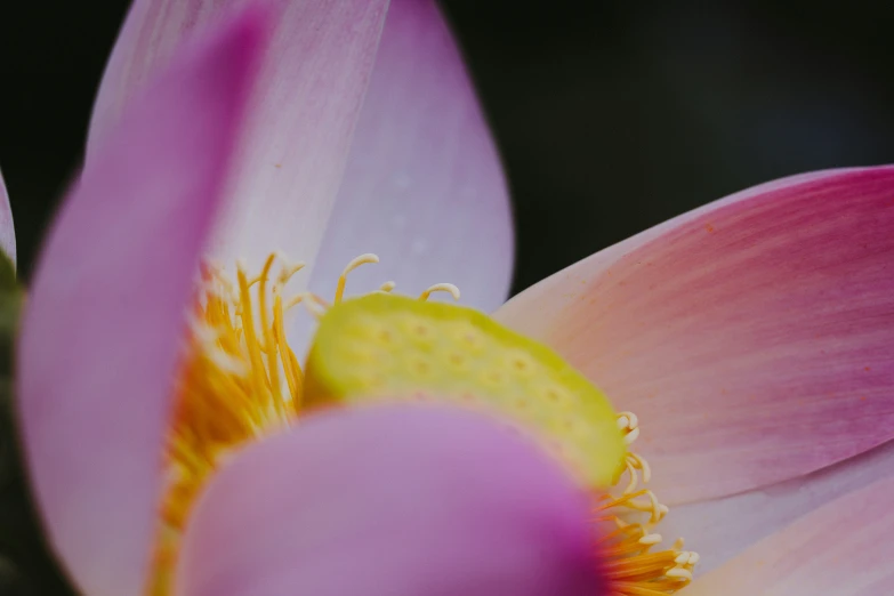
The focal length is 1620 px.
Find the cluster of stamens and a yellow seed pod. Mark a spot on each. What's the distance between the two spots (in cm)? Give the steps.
Cluster of stamens: pixel (234, 384), depth ≈ 16.8 cm
Yellow seed pod: pixel (462, 376), depth ≈ 16.7 cm
Gap in the image plane ≈ 2.4 cm
Depth gap = 16.8 - 16.7 = 0.1 cm
Distance = √(gap in the image plane² + depth gap²) = √(2.4² + 0.1²) = 2.4 cm
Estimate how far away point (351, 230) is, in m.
0.198
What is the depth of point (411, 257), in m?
0.200
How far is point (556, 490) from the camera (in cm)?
12.1
